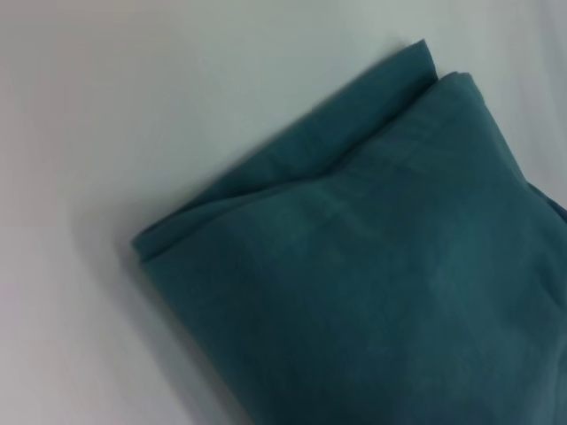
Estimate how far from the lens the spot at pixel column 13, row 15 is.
0.15 m
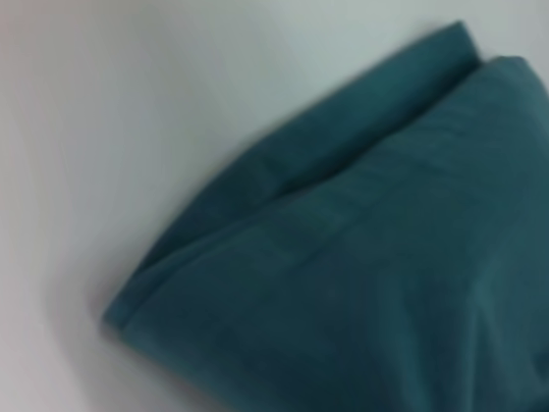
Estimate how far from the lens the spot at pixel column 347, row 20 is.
0.29 m
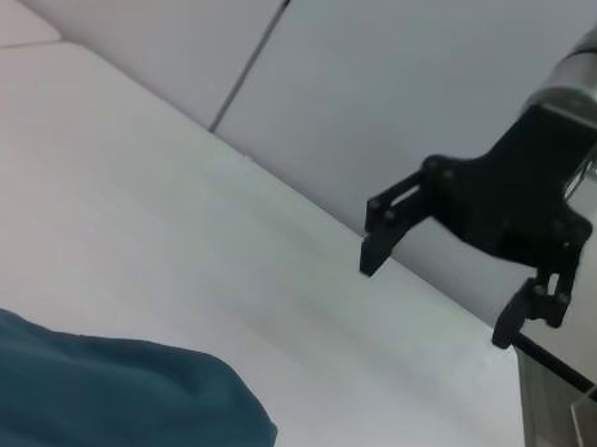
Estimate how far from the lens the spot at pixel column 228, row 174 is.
0.78 m
